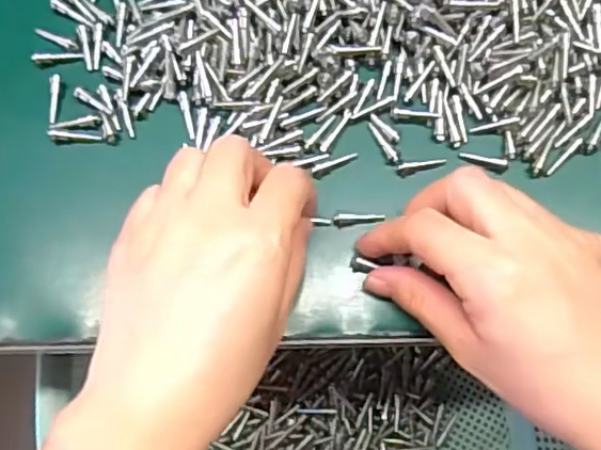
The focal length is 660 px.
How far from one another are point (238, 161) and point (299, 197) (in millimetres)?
29

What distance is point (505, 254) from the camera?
0.25 meters

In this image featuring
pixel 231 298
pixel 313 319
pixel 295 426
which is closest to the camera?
pixel 231 298

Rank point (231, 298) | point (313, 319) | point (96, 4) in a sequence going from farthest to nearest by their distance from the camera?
point (96, 4) → point (313, 319) → point (231, 298)

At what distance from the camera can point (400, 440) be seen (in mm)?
415

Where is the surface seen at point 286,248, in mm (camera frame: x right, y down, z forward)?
(-5, 9, 257)

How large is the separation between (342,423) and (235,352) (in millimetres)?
198

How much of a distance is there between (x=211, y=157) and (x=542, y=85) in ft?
0.56

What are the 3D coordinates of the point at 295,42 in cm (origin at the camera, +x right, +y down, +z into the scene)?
(-0.3, -9.3, 33.6)

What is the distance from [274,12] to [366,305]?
0.15 m

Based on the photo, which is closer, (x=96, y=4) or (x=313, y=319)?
(x=313, y=319)

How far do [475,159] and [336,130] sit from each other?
0.07 m

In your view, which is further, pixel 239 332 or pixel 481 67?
pixel 481 67

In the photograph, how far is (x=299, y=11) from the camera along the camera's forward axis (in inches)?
13.21

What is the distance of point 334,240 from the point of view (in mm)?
315

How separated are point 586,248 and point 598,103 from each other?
0.11 meters

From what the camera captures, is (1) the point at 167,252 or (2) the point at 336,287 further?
(2) the point at 336,287

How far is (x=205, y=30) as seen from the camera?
33.0 centimetres

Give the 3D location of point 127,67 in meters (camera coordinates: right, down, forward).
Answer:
(-0.086, -0.078, 0.331)

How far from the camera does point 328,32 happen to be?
335mm

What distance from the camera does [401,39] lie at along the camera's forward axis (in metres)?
0.34

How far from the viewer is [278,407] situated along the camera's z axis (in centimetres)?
41.8

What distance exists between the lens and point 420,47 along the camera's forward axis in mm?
328
